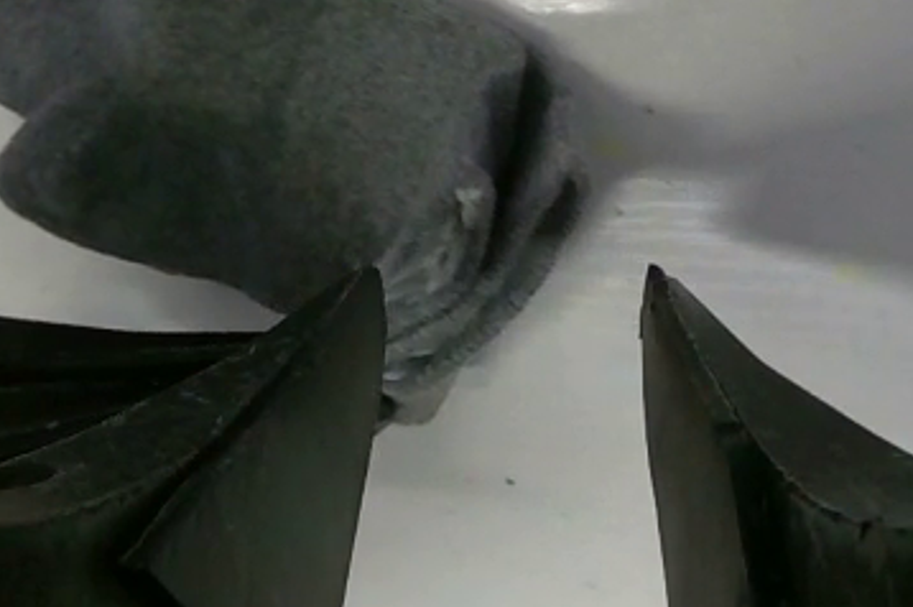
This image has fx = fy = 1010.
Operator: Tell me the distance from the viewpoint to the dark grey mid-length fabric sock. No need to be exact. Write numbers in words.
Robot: Eighteen centimetres
